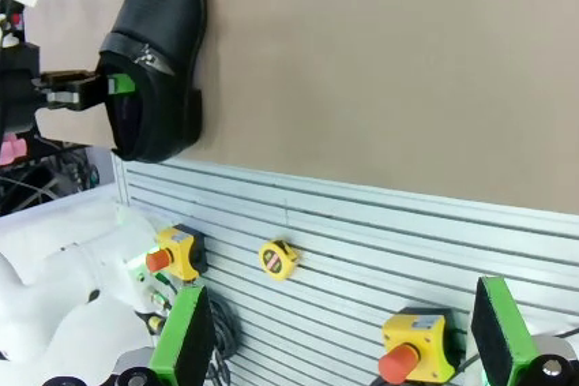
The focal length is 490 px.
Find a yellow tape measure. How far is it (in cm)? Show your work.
Pixel: (278, 258)
Edge pixels: (264, 245), (291, 272)
Span in the image = sqrt((291 - 264)^2 + (272 - 245)^2) = 38 px
True span ≈ 5.9 cm
Distance = focal length * true span / span in the image = 490 * 5.9 / 38 = 76.1 cm
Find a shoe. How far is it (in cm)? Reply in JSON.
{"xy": [151, 45], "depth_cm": 48.7}
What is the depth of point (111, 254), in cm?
87.2
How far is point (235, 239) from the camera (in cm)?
81.3
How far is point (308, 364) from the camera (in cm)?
77.8
